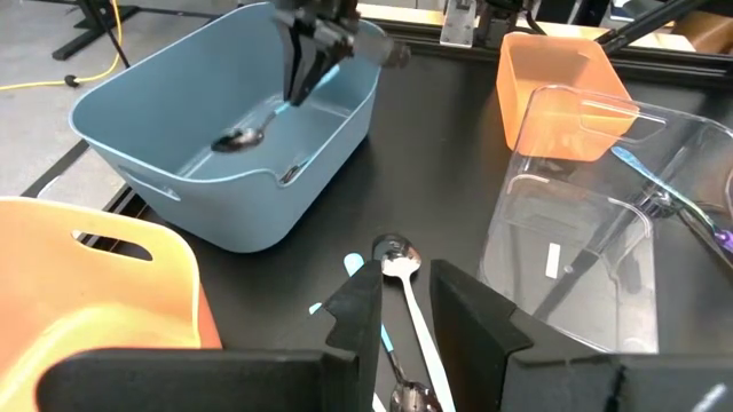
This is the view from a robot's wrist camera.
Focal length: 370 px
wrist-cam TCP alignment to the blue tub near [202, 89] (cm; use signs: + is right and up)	-20.6, 4.1
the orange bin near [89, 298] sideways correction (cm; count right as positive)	-23.5
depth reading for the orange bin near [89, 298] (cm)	29.4
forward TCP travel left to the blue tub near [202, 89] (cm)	35.4
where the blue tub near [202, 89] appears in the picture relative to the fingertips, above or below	above
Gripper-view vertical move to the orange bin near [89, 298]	down
